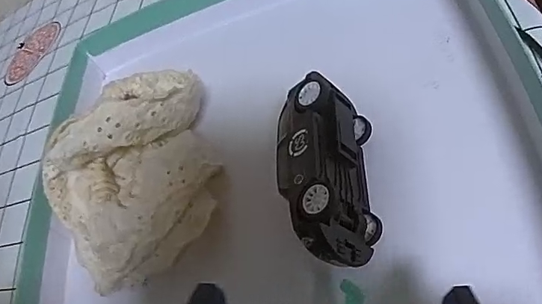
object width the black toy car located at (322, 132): 3 centimeters
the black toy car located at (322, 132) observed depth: 16 centimeters
